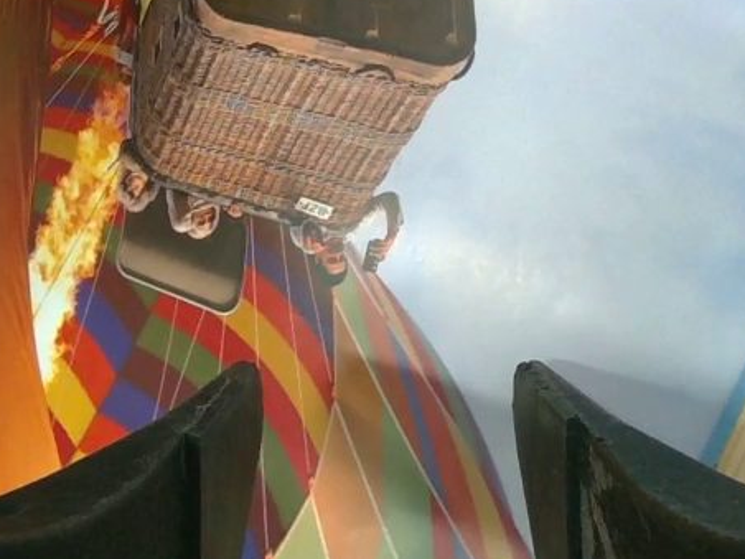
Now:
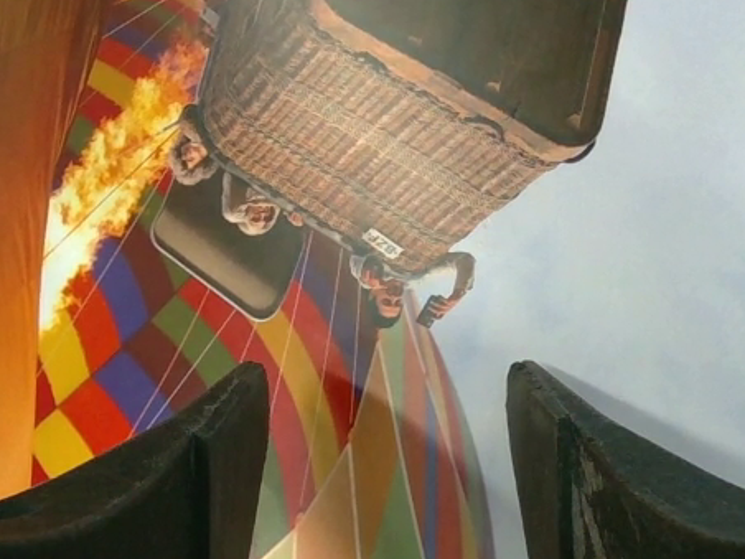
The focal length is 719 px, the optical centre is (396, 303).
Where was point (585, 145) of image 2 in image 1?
[466, 58]
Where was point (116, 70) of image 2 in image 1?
[60, 130]
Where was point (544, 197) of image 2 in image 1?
[443, 117]
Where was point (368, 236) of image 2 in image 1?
[300, 205]
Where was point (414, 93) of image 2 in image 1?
[306, 64]
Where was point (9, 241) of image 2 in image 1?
[5, 312]
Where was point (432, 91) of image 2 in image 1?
[321, 57]
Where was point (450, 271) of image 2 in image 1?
[380, 213]
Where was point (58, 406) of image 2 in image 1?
[77, 447]
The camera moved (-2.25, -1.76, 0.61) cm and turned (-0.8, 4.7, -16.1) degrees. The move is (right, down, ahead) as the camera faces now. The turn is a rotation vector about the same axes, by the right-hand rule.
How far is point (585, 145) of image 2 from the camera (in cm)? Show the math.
Match in image 1: (466, 58)
Lens distortion: small
Corrected for the turn = (466, 58) rotated by (0.8, -4.7, 16.1) degrees = (474, 70)
Disparity in x = 474 − 585 = -111 px
Pixels from centre = 474 − 396 = 78 px
Depth = (focal length × move right − pixels from centre × move ahead) ÷ disparity = (719 × (-2.25) − 78 × 0.61) ÷ (-111) = (-1617.75 − 47.58) ÷ (-111) = -1665.33 ÷ (-111) = 15.0 cm
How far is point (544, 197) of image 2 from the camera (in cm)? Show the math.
Match in image 1: (443, 117)
Lens distortion: small
Corrected for the turn = (443, 117) rotated by (0.8, -4.7, 16.1) degrees = (436, 119)
Disparity in x = 436 − 544 = -108 px
Pixels from centre = 436 − 396 = 40 px
Depth = (focal length × move right − pixels from centre × move ahead) ÷ disparity = (719 × (-2.25) − 40 × 0.61) ÷ (-108) = (-1617.75 − 24.4) ÷ (-108) = -1642.15 ÷ (-108) = 15.2 cm
